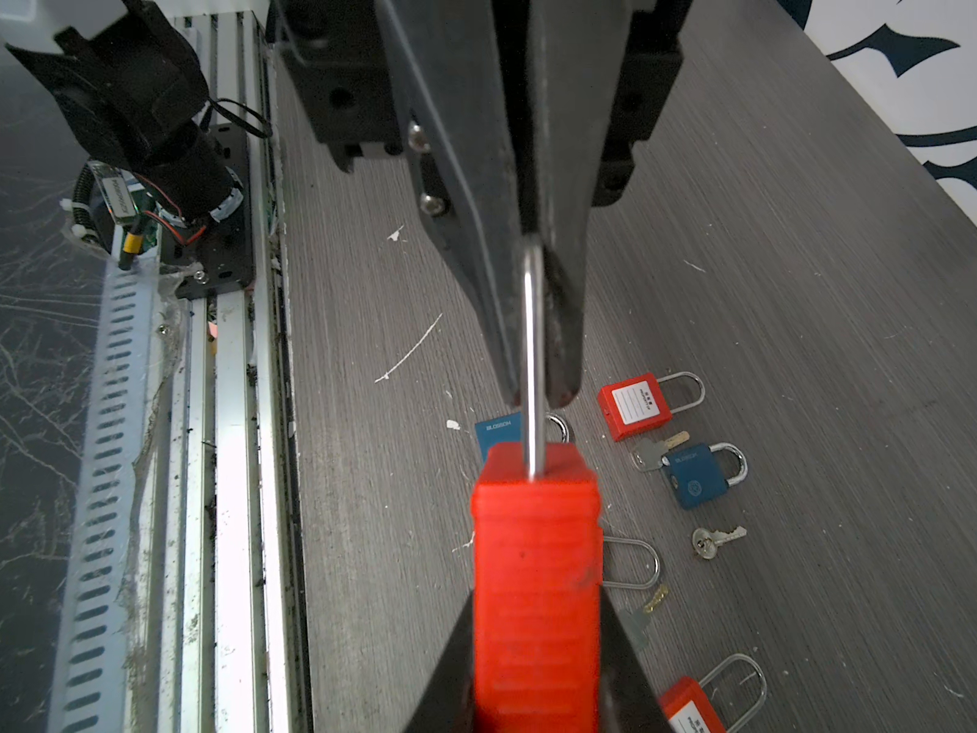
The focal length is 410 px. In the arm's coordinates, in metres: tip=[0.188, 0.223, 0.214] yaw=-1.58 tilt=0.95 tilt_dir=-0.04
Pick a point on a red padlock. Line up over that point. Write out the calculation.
Red padlock: at (533, 539)
Spot straight below the gripper: (531, 604)
Offset right in the picture ≈ -0.001 m
Offset up in the picture ≈ 0.009 m
Picture right, in the arm's axes = (cos(yaw), sin(yaw)) = (cos(-1.58), sin(-1.58)) = (-0.009, -1.000)
Picture up, in the arm's axes = (-sin(yaw), cos(yaw)) = (1.000, -0.009)
Move = offset right × picture right + offset up × picture up = -0.001 × (-0.009, -1.000) + 0.009 × (1.000, -0.009) = (0.009, 0.001) m
Target = tip + move = (0.188, 0.223) + (0.009, 0.001) = (0.197, 0.224) m
Distance to move = √(0.009² + 0.001²) = 0.009 m
Lined up to begin with (within 0.02 m)? 0.009 < 0.02, so yes
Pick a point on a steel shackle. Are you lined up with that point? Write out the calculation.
Steel shackle: at (533, 319)
Spot straight below the gripper: (531, 604)
Offset right in the picture ≈ -0.001 m
Offset up in the picture ≈ 0.045 m
Picture right, in the arm's axes = (cos(yaw), sin(yaw)) = (cos(-1.58), sin(-1.58)) = (-0.009, -1.000)
Picture up, in the arm's axes = (-sin(yaw), cos(yaw)) = (1.000, -0.009)
Move = offset right × picture right + offset up × picture up = -0.001 × (-0.009, -1.000) + 0.045 × (1.000, -0.009) = (0.045, 0.001) m
Target = tip + move = (0.188, 0.223) + (0.045, 0.001) = (0.233, 0.224) m
Distance to move = √(0.045² + 0.001²) = 0.045 m
Lined up (within 0.02 m)? 0.045 ≥ 0.02, so no
